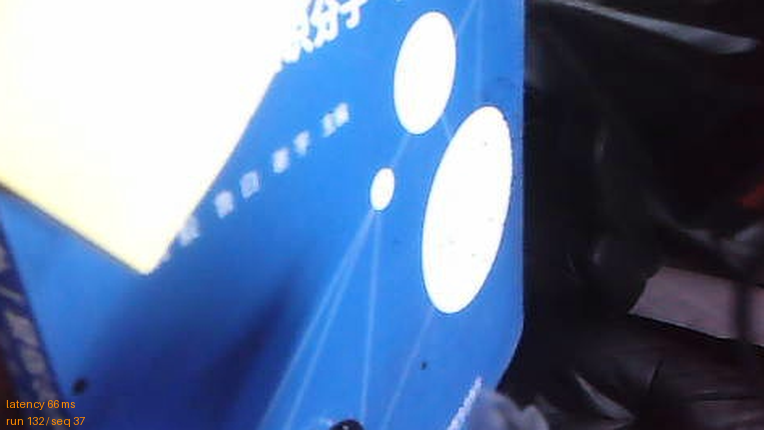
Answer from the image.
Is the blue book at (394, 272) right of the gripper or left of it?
Right.
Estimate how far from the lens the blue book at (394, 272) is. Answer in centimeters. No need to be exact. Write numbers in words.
Seventeen centimetres.
